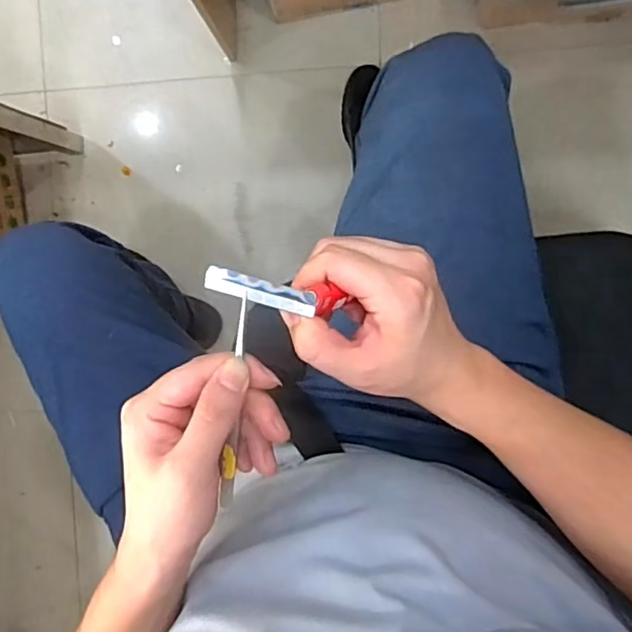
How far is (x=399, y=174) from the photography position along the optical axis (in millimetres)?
475

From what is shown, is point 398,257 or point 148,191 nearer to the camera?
point 398,257

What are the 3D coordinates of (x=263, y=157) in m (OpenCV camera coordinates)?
(-0.095, -0.276, 0.981)

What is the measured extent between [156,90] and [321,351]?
830 mm

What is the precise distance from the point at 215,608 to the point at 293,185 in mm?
768

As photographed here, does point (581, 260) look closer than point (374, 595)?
No

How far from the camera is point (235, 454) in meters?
0.329

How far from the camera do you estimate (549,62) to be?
932mm

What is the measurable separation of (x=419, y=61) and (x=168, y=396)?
0.349 meters

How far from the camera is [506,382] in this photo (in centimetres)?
35.8

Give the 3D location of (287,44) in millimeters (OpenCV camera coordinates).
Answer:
(-51, -467, 961)

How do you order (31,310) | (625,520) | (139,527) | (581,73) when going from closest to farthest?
(139,527) → (625,520) → (31,310) → (581,73)

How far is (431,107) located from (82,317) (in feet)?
1.170

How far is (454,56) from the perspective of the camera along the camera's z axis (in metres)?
0.478

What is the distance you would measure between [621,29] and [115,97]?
0.847 metres

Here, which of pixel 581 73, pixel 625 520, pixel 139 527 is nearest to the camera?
pixel 139 527

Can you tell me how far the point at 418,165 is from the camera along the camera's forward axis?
1.536ft

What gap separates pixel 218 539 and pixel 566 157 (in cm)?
86.7

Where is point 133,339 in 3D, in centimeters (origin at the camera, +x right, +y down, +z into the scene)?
(-17.4, 2.2, 52.9)

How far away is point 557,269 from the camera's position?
0.559 metres

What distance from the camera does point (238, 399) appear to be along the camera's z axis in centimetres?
29.9

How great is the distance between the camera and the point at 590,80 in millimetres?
937

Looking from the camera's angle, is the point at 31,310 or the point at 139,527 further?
the point at 31,310
